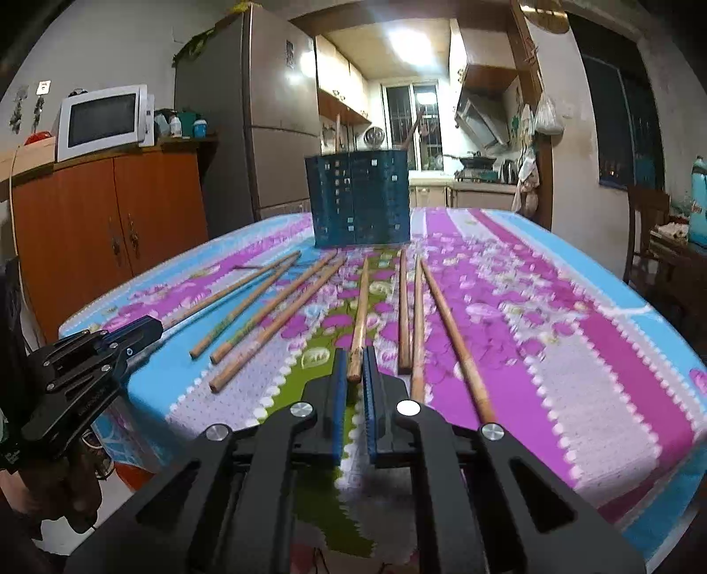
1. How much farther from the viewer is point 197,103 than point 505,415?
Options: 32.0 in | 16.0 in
32.0 in
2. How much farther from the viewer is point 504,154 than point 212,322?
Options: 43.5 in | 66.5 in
66.5 in
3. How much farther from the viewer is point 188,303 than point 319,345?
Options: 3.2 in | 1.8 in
3.2 in
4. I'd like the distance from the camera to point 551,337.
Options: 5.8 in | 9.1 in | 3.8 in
5.8 in
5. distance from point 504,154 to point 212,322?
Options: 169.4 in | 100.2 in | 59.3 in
100.2 in
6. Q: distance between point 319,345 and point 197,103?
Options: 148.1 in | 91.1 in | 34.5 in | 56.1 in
56.1 in
